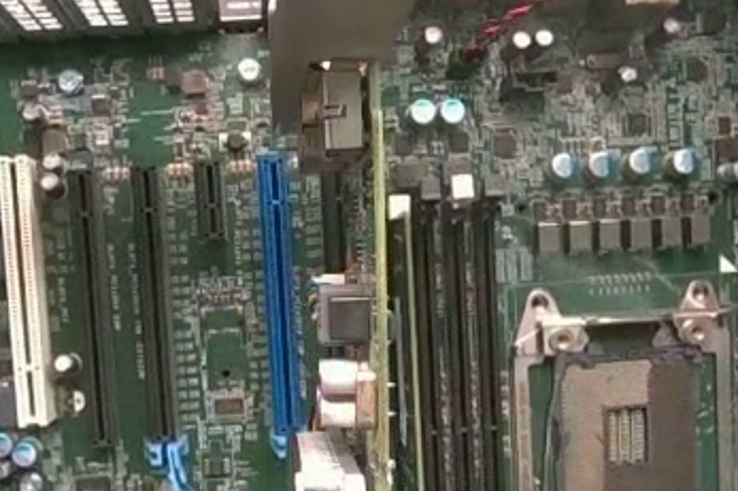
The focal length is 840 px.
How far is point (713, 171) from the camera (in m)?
0.284
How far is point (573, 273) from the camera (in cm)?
28.4
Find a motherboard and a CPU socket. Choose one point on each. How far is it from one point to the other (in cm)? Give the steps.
Motherboard: at (149, 288), depth ≈ 27.6 cm
CPU socket: at (622, 411), depth ≈ 28.7 cm
Gap in the image plane ≈ 16.6 cm
Depth gap = 28.7 - 27.6 = 1.1 cm
Distance = sqrt(gap in the image plane^2 + depth gap^2) = sqrt(16.6^2 + 1.1^2) = 16.6 cm
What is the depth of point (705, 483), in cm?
29.1
